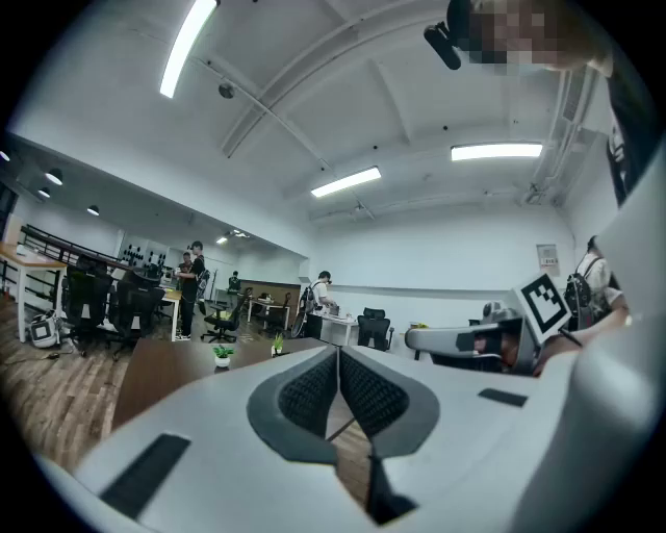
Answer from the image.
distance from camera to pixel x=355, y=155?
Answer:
Approx. 2.3 m
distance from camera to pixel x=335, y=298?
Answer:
Approx. 3.7 m
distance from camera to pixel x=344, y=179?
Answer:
Approx. 2.2 m
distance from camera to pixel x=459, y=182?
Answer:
Approx. 2.2 m
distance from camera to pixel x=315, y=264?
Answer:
Approx. 4.1 m
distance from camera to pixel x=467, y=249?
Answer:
Approx. 2.3 m
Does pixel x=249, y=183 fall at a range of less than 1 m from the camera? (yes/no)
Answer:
No
